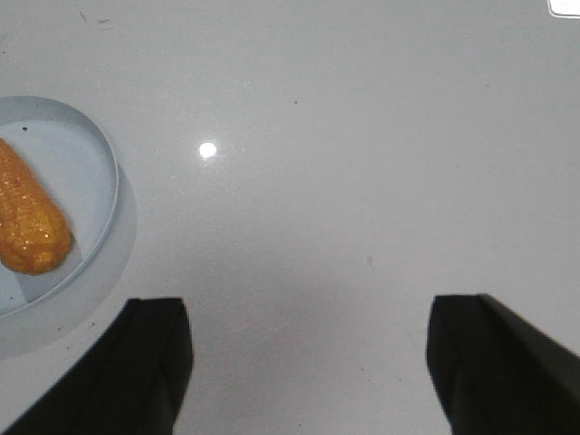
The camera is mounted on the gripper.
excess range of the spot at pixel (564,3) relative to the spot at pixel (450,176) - 6.2 centimeters
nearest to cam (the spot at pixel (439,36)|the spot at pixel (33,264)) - the spot at pixel (33,264)
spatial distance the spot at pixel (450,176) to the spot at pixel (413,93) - 8.2 centimeters
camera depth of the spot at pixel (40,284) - 37.0 centimeters
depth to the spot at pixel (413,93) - 42.1 centimeters
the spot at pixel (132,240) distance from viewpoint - 38.1 centimeters
